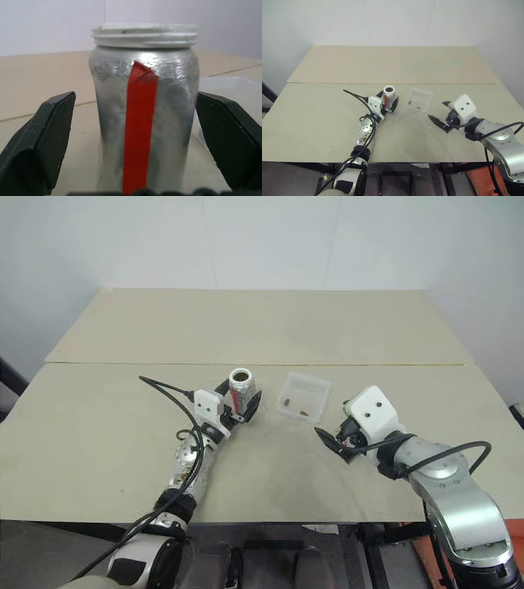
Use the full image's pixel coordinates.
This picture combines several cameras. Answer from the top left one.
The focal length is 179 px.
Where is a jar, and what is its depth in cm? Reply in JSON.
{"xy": [144, 115], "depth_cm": 6.3}
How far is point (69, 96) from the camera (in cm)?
9.1
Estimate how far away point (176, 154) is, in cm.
7.2
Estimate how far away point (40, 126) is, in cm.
6.3
